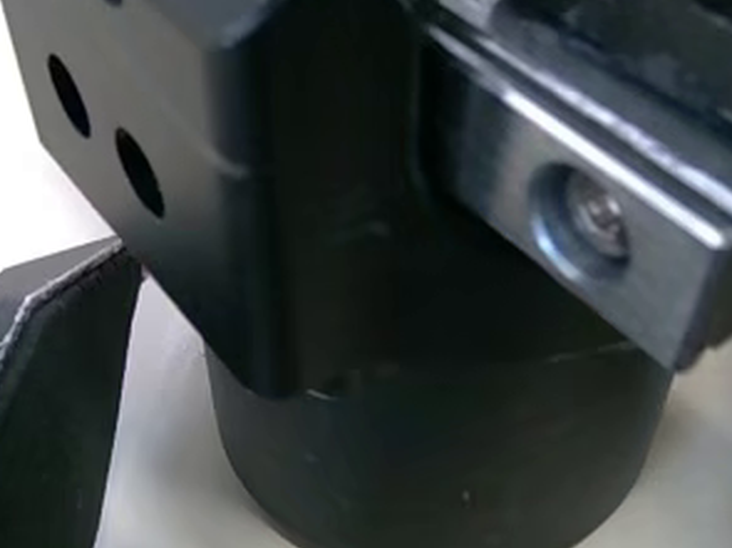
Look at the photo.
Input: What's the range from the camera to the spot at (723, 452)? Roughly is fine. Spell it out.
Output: One hundred four millimetres.
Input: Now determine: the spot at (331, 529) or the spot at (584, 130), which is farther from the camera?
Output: The spot at (331, 529).
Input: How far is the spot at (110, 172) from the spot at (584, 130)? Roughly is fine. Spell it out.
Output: Thirty-two millimetres.
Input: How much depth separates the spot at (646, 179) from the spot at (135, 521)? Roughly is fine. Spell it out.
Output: Fifty-two millimetres.
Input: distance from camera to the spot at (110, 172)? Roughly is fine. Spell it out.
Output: Sixty-four millimetres.
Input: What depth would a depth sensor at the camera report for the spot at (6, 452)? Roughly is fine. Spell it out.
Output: Sixty-eight millimetres.
